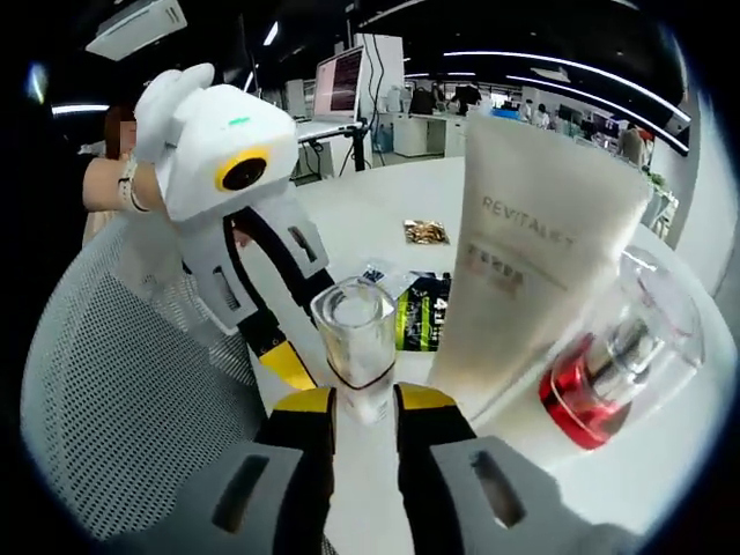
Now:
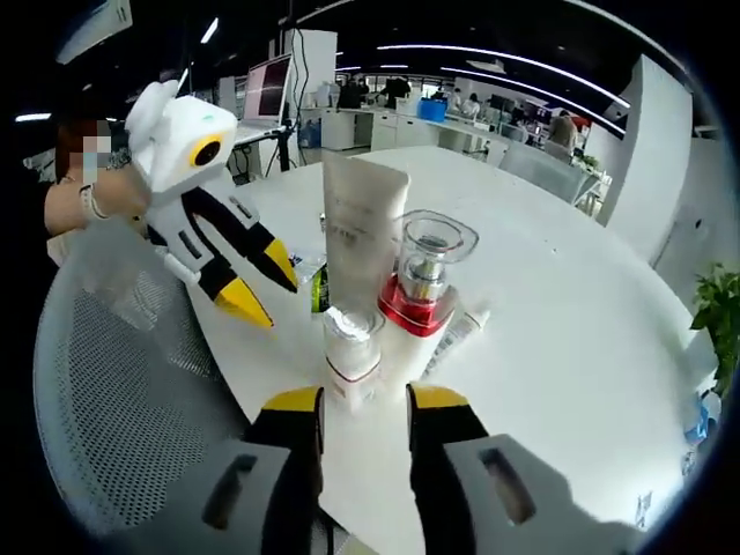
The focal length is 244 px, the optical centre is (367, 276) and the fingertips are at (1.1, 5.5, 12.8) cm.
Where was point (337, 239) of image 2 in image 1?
[483, 273]
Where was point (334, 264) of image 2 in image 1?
[461, 308]
